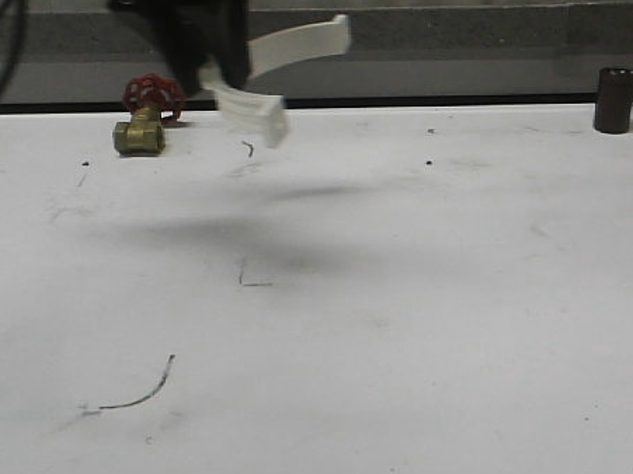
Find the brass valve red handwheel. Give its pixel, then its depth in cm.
(153, 101), 59.8 cm
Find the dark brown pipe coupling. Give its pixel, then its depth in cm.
(616, 86), 57.4 cm
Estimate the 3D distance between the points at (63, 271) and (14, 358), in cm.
8.0
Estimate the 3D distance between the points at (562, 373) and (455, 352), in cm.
5.3
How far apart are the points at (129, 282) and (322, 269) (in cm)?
11.3
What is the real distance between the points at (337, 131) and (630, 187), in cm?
25.3
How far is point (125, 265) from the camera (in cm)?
42.3
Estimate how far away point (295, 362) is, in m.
0.34
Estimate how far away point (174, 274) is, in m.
0.41
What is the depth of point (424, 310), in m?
0.38
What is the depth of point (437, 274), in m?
0.41
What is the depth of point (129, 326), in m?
0.37
